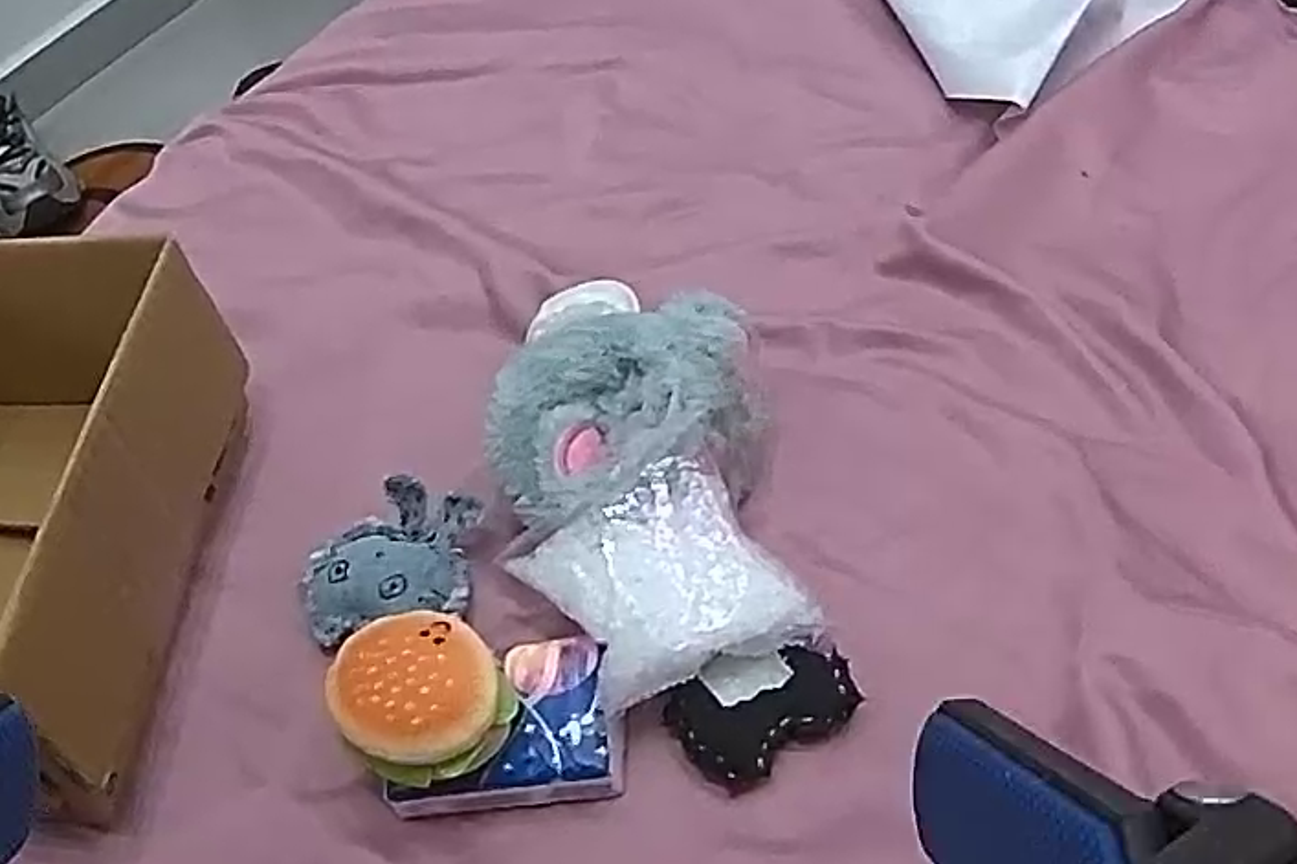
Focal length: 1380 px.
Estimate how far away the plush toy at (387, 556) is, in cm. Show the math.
Physical span ≈ 6.0 cm
Edge pixels: (303, 580), (469, 534)
Span in the image = sqrt((469 - 303)^2 + (580 - 534)^2) = 172 px
Distance = focal length * physical span / span in the image = 1380 * 6.0 / 172 = 48.1 cm
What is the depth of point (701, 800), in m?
0.389
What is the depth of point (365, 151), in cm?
65.8
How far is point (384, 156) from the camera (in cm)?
65.2
